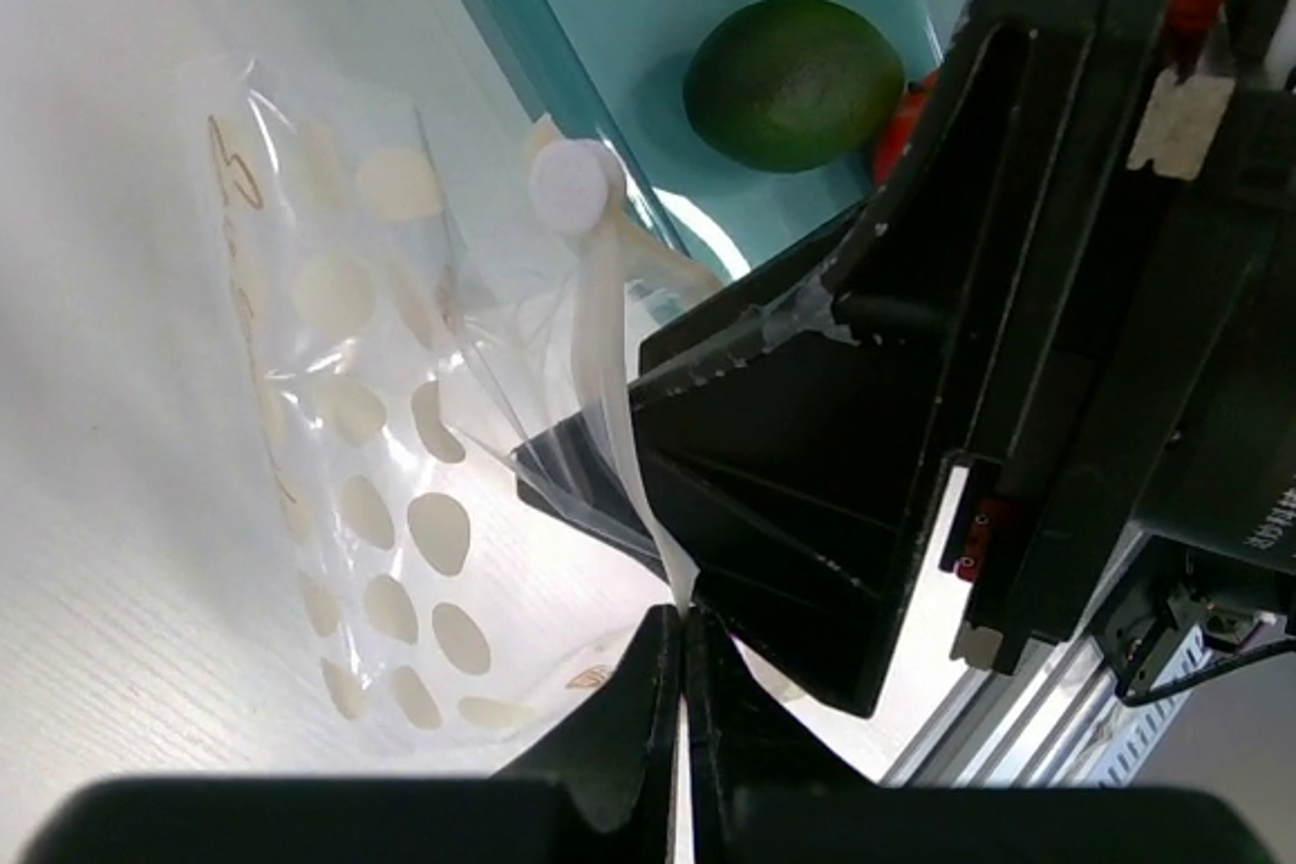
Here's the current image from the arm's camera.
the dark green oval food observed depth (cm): 30.4
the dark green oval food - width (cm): 7.3
